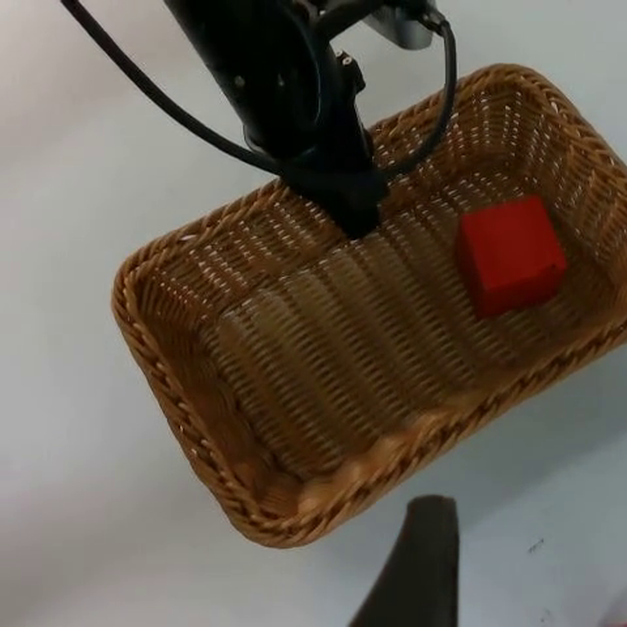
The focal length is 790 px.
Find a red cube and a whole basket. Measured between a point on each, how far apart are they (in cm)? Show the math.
Red cube: pixel (510, 254), depth ≈ 46.2 cm
Whole basket: pixel (315, 362), depth ≈ 49.4 cm
Difference in the image plane ≈ 13.4 cm
Depth difference = 49.4 − 46.2 = 3.2 cm
Straight-line distance = √(difference in the image plane² + depth difference²) = √(13.4² + 3.2²) = 13.8 cm
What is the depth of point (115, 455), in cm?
48.4
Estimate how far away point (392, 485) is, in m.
0.43
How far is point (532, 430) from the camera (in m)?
0.49
